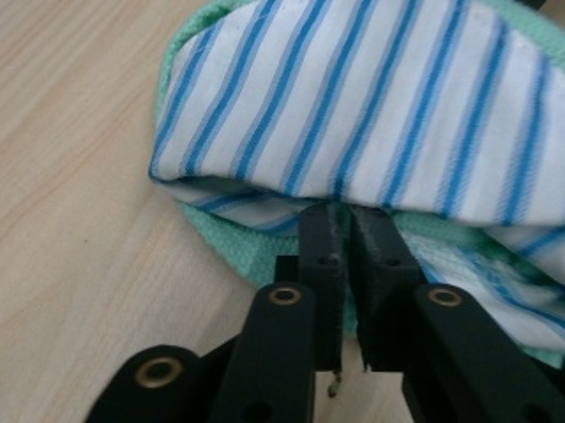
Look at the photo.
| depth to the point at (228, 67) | 11.7 centimetres |
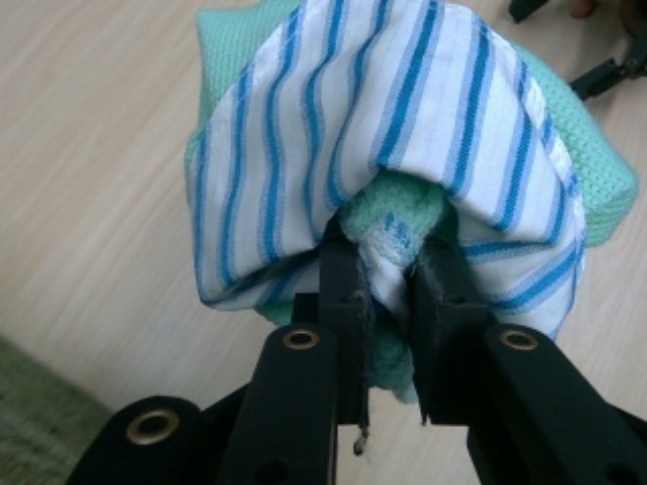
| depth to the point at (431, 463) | 24.6 centimetres |
